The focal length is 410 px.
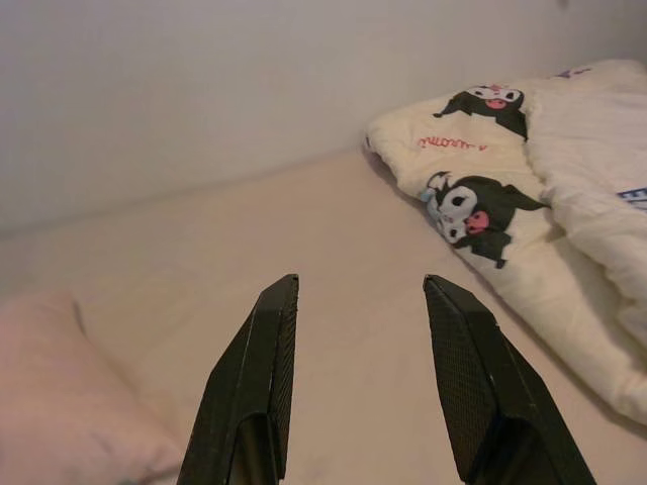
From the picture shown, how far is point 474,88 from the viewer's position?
3.063 ft

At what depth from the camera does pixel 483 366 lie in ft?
0.24

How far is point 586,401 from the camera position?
43.8cm

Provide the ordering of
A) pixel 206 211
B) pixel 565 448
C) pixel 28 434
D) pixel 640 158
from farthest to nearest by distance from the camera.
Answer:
pixel 206 211, pixel 640 158, pixel 28 434, pixel 565 448

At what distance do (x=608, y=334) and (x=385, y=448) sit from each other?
0.27 metres

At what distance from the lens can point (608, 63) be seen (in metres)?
0.92

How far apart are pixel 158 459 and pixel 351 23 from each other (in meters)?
0.85

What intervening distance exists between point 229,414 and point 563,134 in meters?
0.85

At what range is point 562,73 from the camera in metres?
0.96

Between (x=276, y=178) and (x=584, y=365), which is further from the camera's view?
(x=276, y=178)

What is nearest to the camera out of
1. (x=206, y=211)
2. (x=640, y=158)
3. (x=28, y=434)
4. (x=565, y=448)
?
(x=565, y=448)

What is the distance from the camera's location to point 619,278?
426 mm

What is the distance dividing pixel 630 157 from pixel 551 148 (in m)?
0.12

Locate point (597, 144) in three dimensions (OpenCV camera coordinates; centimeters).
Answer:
(48.0, -16.0, 70.8)

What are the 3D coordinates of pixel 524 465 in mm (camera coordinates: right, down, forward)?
(34, 38, 68)

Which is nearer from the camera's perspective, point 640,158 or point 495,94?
point 640,158

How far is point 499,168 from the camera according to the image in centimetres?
73.9

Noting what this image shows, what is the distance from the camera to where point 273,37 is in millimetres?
849

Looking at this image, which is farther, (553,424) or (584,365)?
(584,365)

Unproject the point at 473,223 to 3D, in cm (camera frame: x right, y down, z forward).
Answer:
(23.7, -2.1, 64.1)

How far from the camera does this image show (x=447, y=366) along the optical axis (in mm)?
94

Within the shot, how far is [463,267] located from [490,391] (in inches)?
23.67

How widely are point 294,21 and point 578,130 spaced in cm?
59.2
